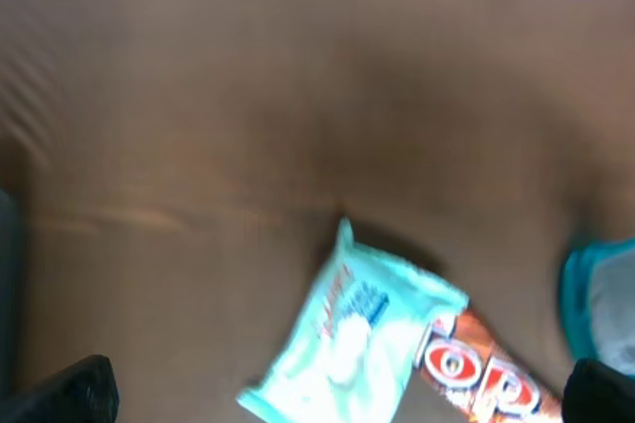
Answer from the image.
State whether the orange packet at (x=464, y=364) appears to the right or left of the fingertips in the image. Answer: right
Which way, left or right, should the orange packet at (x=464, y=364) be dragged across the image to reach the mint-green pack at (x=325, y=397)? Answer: left
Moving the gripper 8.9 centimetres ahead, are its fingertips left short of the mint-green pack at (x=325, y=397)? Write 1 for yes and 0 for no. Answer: 1
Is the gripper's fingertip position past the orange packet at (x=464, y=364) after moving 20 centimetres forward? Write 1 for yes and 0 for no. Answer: 1
